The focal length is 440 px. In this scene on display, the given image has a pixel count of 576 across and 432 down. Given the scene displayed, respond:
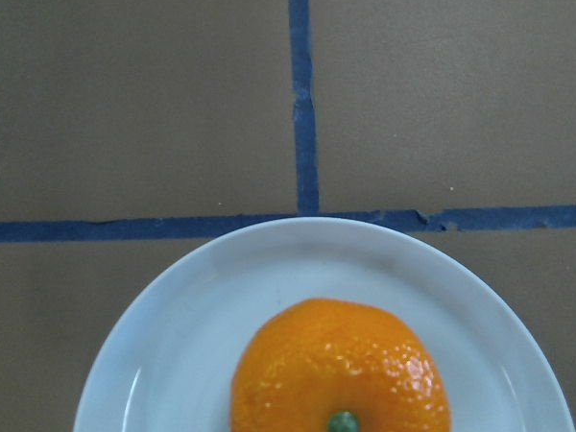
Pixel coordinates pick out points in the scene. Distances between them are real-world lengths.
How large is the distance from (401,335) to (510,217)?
79 mm

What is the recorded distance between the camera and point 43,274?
201mm

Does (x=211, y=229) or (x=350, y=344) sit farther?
(x=211, y=229)

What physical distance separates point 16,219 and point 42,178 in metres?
0.02

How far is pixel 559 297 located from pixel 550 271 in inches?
0.43

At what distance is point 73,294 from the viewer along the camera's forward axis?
0.652ft

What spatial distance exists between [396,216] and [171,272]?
3.84 inches

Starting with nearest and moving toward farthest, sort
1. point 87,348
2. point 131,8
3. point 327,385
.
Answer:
point 327,385 < point 87,348 < point 131,8

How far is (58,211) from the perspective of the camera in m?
0.20

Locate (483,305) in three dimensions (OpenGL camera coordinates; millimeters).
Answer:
(74, -34, -170)

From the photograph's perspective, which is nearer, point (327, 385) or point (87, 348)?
point (327, 385)

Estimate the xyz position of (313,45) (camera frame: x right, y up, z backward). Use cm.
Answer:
(1.2, 8.1, -20.9)

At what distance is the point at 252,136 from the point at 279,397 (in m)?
0.12

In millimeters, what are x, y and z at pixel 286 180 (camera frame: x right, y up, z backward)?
(-1, 16, -200)

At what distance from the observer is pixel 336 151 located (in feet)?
0.66

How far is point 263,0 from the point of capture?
0.21 metres

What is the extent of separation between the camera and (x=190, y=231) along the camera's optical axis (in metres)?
0.20

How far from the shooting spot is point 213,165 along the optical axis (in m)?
0.20

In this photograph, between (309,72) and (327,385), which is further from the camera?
(309,72)

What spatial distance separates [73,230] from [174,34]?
0.11 metres

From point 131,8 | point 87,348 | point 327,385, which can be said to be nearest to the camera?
point 327,385

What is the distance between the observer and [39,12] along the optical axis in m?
0.22

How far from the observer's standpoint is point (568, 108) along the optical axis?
0.642 ft
